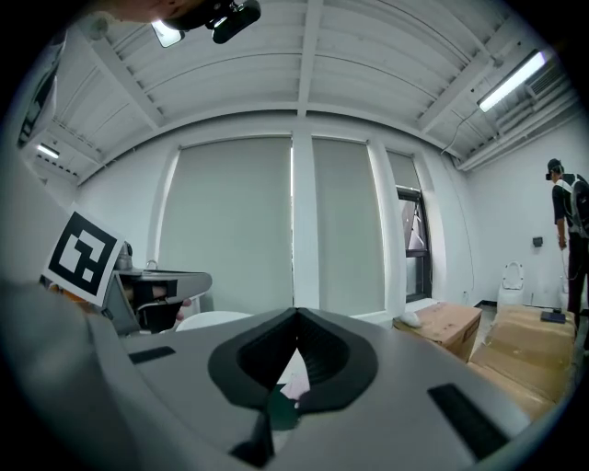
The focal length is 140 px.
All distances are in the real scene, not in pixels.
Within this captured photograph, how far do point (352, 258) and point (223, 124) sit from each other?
2170 millimetres

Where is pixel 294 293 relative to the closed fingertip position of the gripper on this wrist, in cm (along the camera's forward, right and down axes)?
(103.1, -0.1, 40.5)

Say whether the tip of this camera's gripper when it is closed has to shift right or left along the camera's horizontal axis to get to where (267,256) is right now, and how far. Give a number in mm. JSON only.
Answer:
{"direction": "left", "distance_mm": 267}

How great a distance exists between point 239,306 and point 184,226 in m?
1.060

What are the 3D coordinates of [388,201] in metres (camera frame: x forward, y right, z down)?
(1.297, 0.992, -0.418)

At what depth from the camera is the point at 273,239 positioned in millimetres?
1338

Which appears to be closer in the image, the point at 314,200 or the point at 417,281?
the point at 314,200

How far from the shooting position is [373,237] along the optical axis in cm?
138.9

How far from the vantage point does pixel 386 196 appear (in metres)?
1.314

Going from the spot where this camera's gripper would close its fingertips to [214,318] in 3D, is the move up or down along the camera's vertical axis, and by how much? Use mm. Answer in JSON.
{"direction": "down", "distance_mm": 541}

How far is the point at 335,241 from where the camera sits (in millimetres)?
1368

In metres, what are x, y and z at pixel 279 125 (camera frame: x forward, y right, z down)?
(1.347, -0.193, -1.336)

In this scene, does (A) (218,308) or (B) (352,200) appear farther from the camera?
(B) (352,200)

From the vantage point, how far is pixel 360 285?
1326 millimetres

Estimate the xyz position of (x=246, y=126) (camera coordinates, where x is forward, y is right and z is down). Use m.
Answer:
(1.321, -0.586, -1.342)

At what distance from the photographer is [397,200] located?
4.122 feet

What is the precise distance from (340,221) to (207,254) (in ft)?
4.650

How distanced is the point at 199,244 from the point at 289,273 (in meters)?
0.993

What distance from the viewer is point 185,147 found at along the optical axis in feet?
4.659

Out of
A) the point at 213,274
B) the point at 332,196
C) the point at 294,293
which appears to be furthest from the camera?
the point at 332,196

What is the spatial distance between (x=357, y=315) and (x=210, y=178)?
2228 millimetres

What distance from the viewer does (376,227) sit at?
4.606ft

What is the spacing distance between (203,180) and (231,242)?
839mm

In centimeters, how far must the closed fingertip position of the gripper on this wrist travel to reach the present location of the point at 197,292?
11.9

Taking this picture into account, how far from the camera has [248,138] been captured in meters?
1.469

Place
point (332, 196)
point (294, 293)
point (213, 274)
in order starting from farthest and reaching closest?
point (332, 196) > point (213, 274) > point (294, 293)
